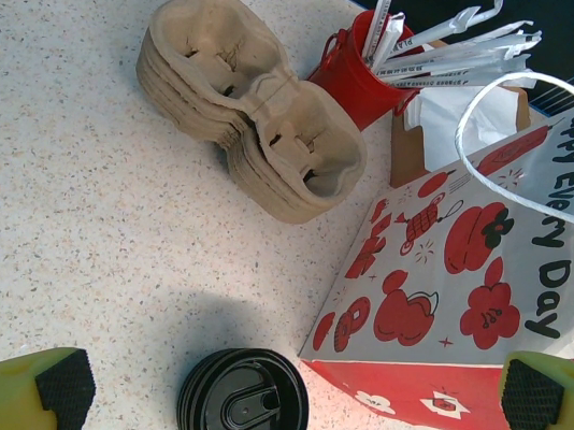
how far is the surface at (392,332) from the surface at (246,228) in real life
I'd say 17.4 centimetres.
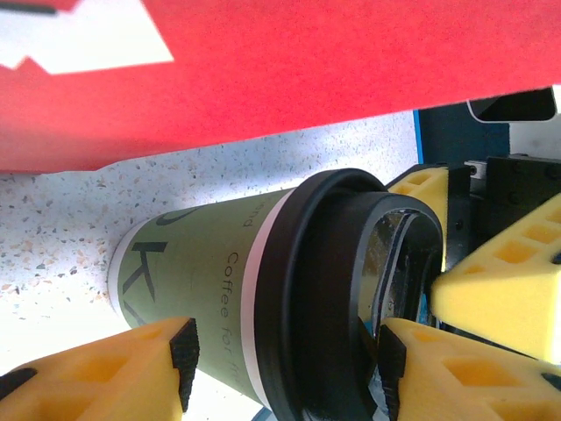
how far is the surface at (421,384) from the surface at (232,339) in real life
I'd say 4.9 centimetres.
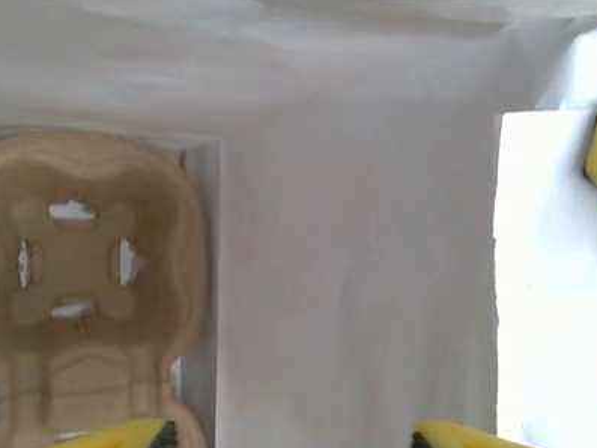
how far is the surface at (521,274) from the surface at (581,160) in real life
I'd say 2.5 centimetres.
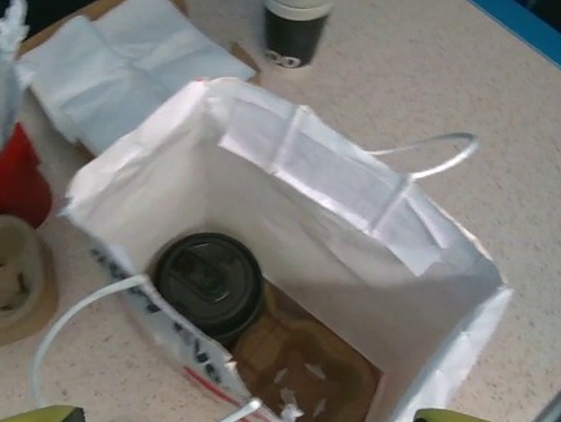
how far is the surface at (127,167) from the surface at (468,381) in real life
I'd say 38.8 centimetres.
